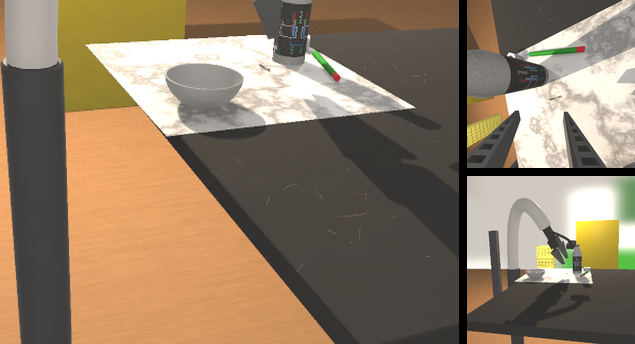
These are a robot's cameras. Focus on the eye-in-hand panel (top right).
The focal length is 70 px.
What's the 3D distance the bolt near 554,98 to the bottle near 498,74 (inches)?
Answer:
Approximately 5.0 inches.
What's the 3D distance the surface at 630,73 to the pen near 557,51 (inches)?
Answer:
Approximately 5.1 inches.
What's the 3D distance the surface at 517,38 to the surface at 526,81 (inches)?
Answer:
Approximately 6.8 inches.
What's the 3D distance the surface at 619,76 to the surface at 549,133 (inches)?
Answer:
Approximately 7.8 inches.
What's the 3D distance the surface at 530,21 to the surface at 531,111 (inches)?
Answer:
Approximately 9.7 inches.
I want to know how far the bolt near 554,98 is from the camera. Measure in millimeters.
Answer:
178 millimeters, roughly.
